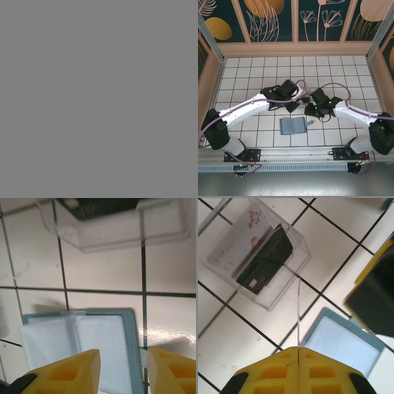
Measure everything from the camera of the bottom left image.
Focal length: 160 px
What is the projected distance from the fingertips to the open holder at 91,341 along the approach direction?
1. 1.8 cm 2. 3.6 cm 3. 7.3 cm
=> 3
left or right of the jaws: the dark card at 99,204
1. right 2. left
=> 2
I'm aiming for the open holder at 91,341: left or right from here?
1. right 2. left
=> 2
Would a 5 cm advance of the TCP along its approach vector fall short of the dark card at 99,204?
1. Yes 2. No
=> 1
